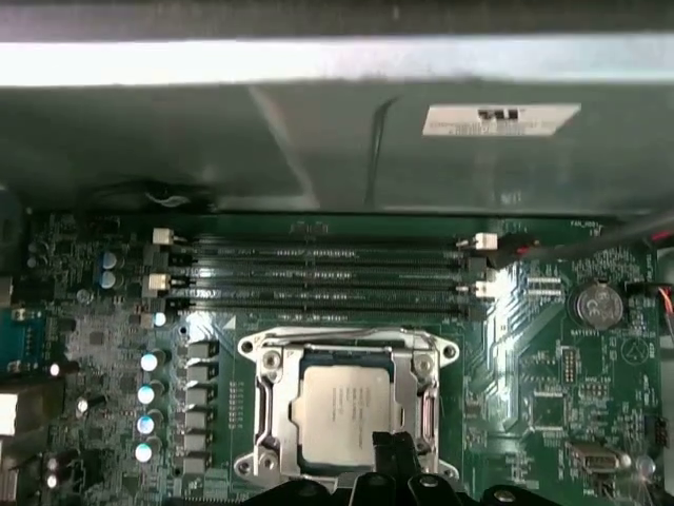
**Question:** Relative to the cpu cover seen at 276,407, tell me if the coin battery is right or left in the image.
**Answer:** Right

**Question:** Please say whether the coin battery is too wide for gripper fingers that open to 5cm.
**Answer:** Nope

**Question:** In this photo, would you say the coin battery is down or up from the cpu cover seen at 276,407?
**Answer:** Up

